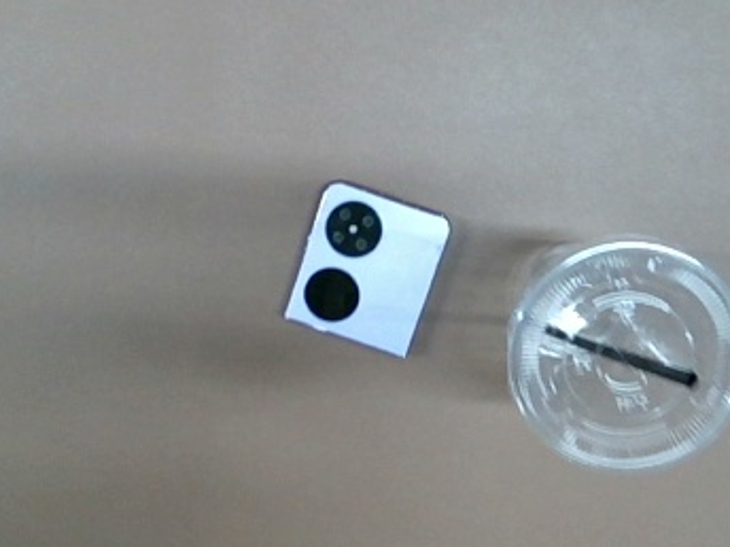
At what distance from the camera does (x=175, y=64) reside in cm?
47.2

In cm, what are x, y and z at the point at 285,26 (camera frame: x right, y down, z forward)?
(-4.5, -14.0, 46.5)

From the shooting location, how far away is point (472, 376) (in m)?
0.489

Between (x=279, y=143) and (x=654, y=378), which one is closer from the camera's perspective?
(x=654, y=378)

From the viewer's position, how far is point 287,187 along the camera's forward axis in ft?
1.572

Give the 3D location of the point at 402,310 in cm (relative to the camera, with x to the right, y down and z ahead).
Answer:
(2.2, 2.1, 47.1)

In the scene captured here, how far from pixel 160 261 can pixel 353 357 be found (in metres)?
0.128

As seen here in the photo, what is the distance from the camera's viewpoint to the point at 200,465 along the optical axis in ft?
1.670

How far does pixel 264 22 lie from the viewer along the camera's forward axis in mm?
465

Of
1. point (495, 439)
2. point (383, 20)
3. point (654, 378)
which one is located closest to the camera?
point (654, 378)

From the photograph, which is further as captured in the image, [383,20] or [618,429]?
[383,20]

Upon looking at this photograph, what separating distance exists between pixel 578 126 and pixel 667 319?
0.162 meters

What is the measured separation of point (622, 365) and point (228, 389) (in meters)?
0.250

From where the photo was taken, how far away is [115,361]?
0.502m

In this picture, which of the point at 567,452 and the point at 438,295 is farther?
the point at 438,295

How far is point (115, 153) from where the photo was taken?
0.483 m

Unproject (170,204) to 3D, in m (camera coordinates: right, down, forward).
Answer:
(-0.114, -0.041, 0.485)

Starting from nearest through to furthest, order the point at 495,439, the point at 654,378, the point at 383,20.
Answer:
the point at 654,378
the point at 383,20
the point at 495,439

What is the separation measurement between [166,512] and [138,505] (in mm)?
18

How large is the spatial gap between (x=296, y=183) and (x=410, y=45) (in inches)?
4.01

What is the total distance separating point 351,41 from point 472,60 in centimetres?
6.9

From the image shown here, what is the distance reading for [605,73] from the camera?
0.455 m

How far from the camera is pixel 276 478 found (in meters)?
0.507
